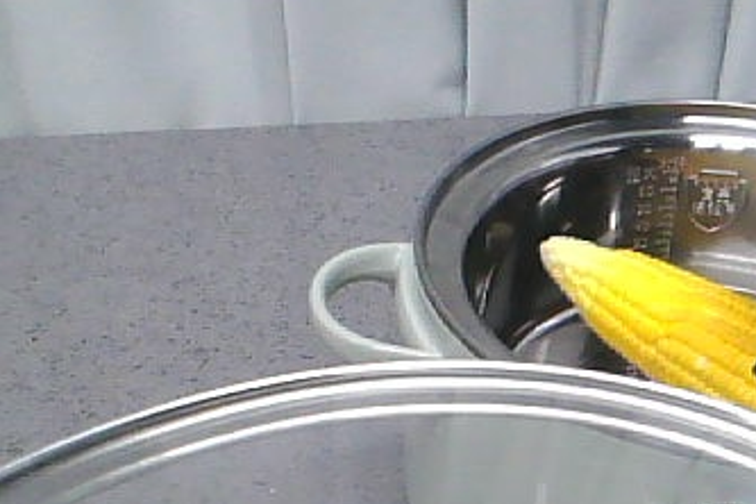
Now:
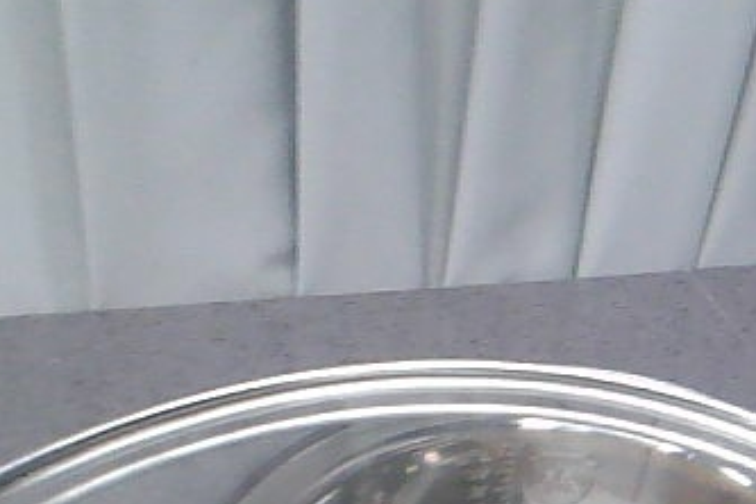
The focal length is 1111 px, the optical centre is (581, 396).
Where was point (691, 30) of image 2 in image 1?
out of view
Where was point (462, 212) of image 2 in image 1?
[613, 35]
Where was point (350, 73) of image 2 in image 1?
out of view
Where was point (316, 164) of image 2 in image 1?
out of view
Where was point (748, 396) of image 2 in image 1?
out of view
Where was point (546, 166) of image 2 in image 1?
out of view
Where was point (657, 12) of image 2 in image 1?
out of view
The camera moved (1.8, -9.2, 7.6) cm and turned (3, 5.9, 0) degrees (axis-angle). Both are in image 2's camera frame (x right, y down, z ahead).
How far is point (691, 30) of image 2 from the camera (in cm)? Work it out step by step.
In image 1: out of view, so can't triangulate
Estimated depth ≈ 68.5 cm
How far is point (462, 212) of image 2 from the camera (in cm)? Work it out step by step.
In image 1: (613, 35)
Lens distortion: small
Corrected for the turn = (613, 35) rotated by (-3, -5.9, 0) degrees = (499, 98)
Parallax in y = 98 - 212 = -114 px
Pixels from centre = 98 - 396 = -298 px
Depth = (focal length × move down - pixels from centre × move ahead) / parallax = (1111 × (-9.2) - (-298) × 7.6) / (-114) = (-10221.2 - (-2264.8)) / (-114) = -7956.4 / (-114) = 69.8 cm
